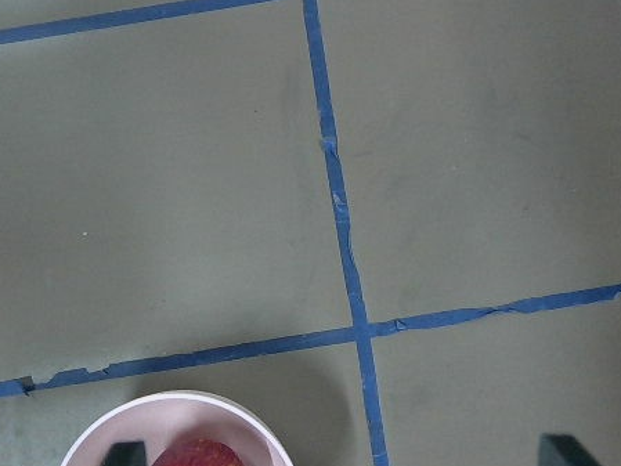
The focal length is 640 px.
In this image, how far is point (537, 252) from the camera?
437mm

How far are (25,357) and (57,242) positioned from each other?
0.082m

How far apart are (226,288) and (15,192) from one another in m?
0.159

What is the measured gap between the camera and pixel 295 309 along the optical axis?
1.435ft

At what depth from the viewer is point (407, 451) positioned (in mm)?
440

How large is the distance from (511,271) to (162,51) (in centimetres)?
28.0

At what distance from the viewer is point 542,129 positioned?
435 mm

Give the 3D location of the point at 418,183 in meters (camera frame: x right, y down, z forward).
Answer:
(0.073, -0.034, 0.435)

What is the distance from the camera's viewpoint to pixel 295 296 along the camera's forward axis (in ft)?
1.434

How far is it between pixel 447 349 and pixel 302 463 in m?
0.127

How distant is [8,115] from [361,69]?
24.4cm

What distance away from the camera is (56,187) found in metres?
0.434

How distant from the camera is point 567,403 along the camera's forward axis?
1.442ft

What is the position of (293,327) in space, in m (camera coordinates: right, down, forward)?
(-0.011, 0.064, 0.438)

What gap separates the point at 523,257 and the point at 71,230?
0.309 m

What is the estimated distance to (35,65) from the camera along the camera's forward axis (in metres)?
0.431

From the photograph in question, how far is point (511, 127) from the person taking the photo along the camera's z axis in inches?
17.13

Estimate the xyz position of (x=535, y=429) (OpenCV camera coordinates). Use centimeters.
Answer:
(15.3, 13.3, 44.0)
